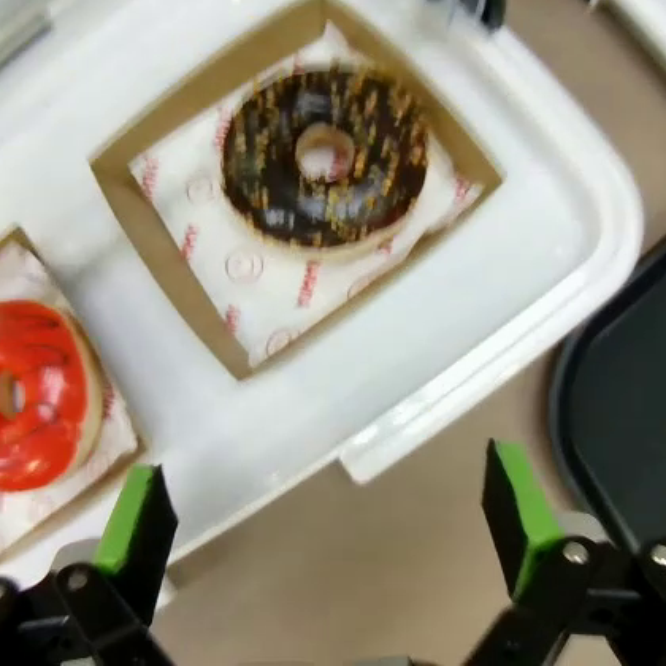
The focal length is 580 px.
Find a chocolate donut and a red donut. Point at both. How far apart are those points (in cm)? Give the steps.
Chocolate donut: pixel (365, 111), depth ≈ 23.8 cm
Red donut: pixel (19, 381), depth ≈ 24.1 cm
Gap in the image plane ≈ 19.5 cm
Depth gap = 24.1 - 23.8 = 0.3 cm
Distance = √(gap in the image plane² + depth gap²) = √(19.5² + 0.3²) = 19.5 cm
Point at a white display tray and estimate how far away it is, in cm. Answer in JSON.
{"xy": [541, 254], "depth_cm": 24.4}
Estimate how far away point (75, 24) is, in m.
0.30
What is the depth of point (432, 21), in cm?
25.8
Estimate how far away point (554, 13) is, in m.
0.27
